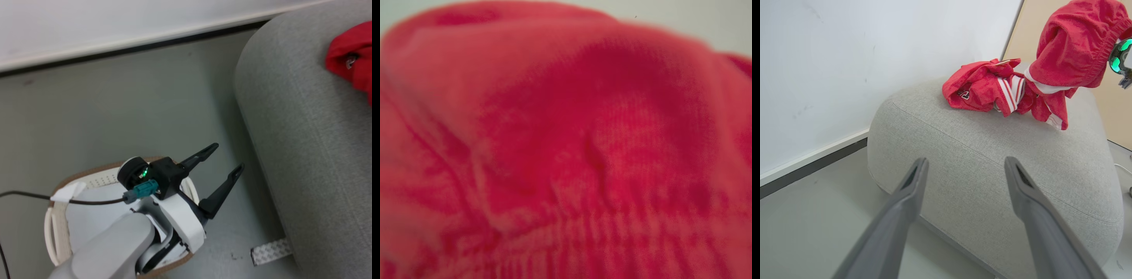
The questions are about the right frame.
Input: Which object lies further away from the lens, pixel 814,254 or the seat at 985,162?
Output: pixel 814,254
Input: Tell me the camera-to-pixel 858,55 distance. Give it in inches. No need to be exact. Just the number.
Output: 22
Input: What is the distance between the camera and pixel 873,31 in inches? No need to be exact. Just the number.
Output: 22
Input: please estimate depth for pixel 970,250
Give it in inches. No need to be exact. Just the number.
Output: 16
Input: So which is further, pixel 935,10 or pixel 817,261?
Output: pixel 935,10
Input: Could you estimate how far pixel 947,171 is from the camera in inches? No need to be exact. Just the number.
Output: 14
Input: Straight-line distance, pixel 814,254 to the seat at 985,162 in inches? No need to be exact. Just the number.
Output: 17
